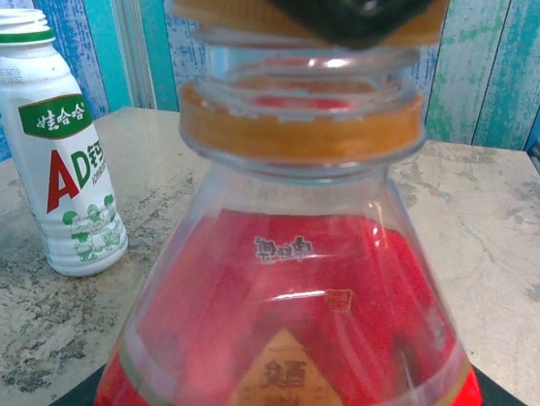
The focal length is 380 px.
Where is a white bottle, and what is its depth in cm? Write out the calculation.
Position in the image: (43, 108)
Endpoints: (11, 9), (95, 273)
Apparent span = √((95 - 11)² + (273 - 9)²) = 277 px
Physical span ≈ 19.8 cm
Distance from the camera = focal length × physical span / apparent span = 380 × 19.8 / 277 = 27.2 cm
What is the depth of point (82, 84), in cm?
65.1
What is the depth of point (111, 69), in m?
0.707
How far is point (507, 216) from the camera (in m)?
0.407
